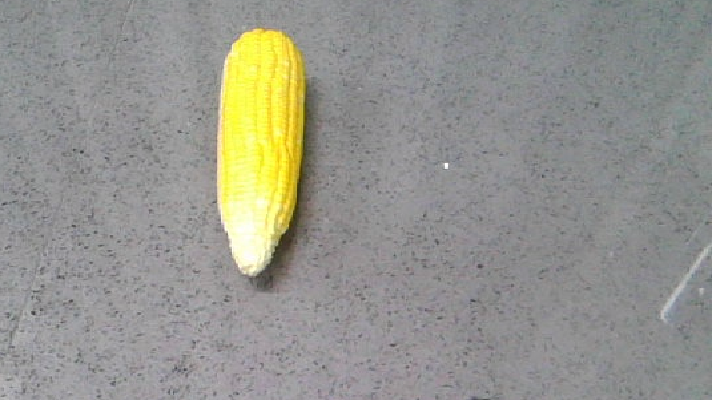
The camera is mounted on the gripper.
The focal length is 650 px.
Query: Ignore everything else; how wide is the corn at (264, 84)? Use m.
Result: 0.045 m
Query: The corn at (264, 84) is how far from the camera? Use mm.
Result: 376 mm
